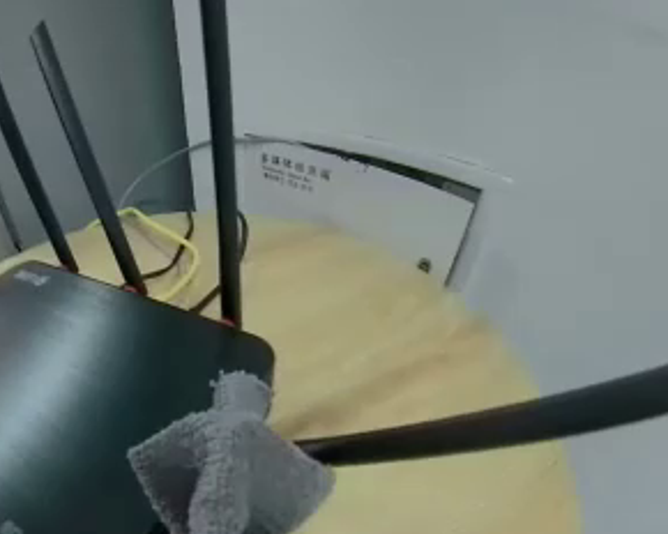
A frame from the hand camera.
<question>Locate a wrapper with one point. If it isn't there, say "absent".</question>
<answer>absent</answer>
<question>I'd like to know how much farther the surface at (206, 217) is than the surface at (466, 169) from where the camera is. In cm, please.</question>
<answer>Measured from the camera, the surface at (206, 217) sits behind the surface at (466, 169) by 6.5 centimeters.</answer>
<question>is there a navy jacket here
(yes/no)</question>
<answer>no</answer>
<question>From this vantage point, how far off is the surface at (270, 86)? In cm, please.</question>
<answer>The z-distance from the camera to the surface at (270, 86) is 41.6 centimeters.</answer>
<question>Estimate, in the real 3D scene, the distance from the grey cloth @ (219, 477) to the surface at (125, 413). In cm, please. If it isn't there, say "absent".</question>
<answer>The vector from the grey cloth @ (219, 477) to the surface at (125, 413) has a length of 6.8 centimeters.</answer>
